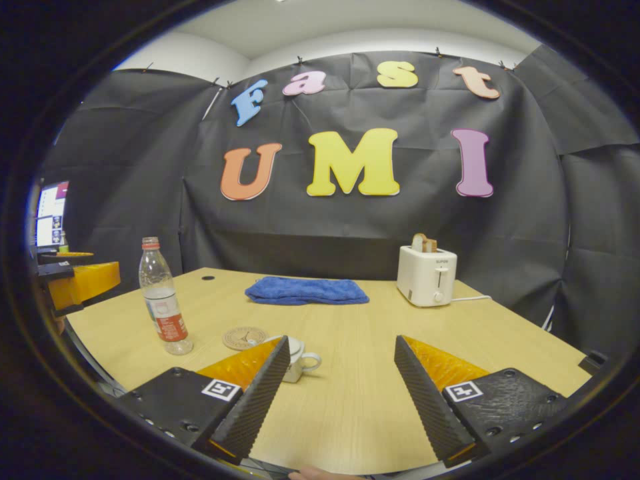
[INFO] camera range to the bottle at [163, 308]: 268mm
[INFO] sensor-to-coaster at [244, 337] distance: 373mm
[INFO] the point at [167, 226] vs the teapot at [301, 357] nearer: the teapot at [301, 357]
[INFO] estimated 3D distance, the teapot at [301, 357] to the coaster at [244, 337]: 173mm
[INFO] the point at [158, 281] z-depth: 267mm
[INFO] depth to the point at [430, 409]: 55mm
